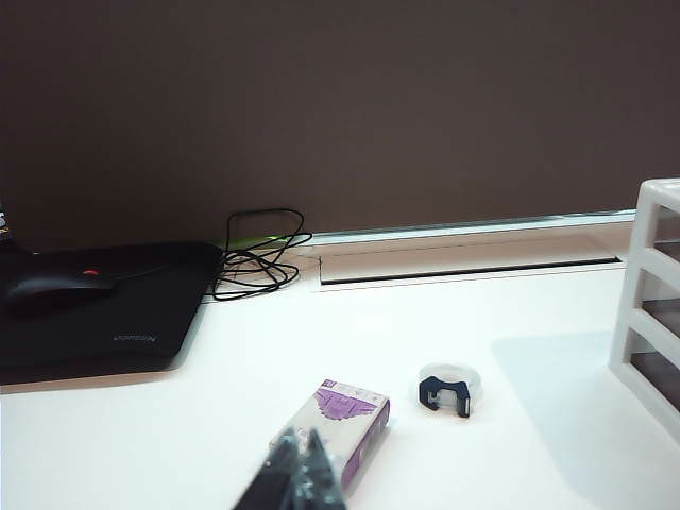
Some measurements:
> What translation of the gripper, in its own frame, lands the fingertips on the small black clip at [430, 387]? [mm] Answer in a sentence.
The gripper should go 70 mm to the right, 189 mm down and 212 mm forward.
